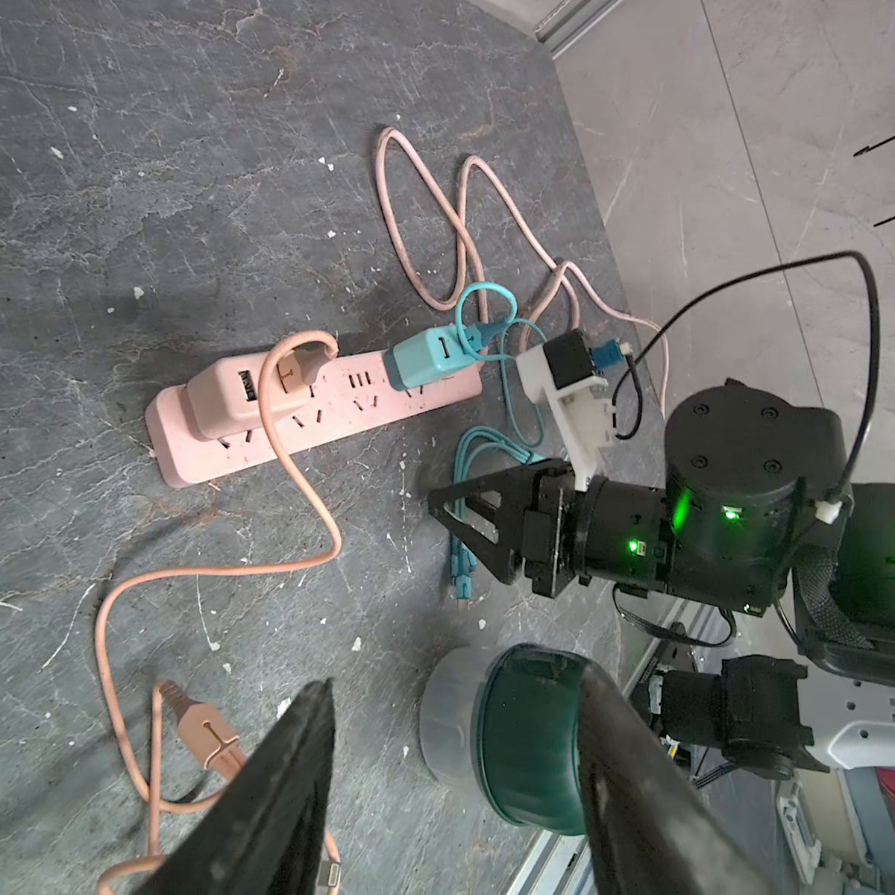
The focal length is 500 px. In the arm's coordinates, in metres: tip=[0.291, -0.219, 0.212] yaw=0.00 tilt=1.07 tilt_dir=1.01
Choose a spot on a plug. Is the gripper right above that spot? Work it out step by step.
Plug: pixel (206, 732)
Where the gripper would land: (154, 669)
Offset right in the picture: about 0.011 m
Offset up in the picture: about -0.019 m
Picture right, in the arm's axes = (cos(yaw), sin(yaw)) = (cos(0.00), sin(0.00)) = (1.000, 0.000)
Picture up, in the arm's axes = (-sin(yaw), cos(yaw)) = (0.000, 1.000)
Move = offset right * picture right + offset up * picture up = 0.011 * (1.000, 0.000) + (-0.019) * (0.000, 1.000) = (0.011, -0.019) m
New position = tip + move = (0.291, -0.219) + (0.011, -0.019) = (0.302, -0.238) m
Length of the move = sqrt(0.011^2 + (-0.019)^2) = 0.022 m
Lined up (within 0.02 m)? 0.022 >= 0.02, so no
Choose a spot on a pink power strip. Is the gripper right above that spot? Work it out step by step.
Pink power strip: pixel (355, 402)
Where the gripper would land: (154, 669)
Offset right in the picture: about 0.074 m
Offset up in the picture: about 0.137 m
Picture right, in the arm's axes = (cos(yaw), sin(yaw)) = (cos(0.00), sin(0.00)) = (1.000, 0.000)
Picture up, in the arm's axes = (-sin(yaw), cos(yaw)) = (0.000, 1.000)
Move = offset right * picture right + offset up * picture up = 0.074 * (1.000, 0.000) + 0.137 * (0.000, 1.000) = (0.074, 0.137) m
New position = tip + move = (0.291, -0.219) + (0.074, 0.137) = (0.365, -0.082) m
Length of the move = sqrt(0.074^2 + 0.137^2) = 0.156 m
Lined up (within 0.02 m)? 0.156 >= 0.02, so no
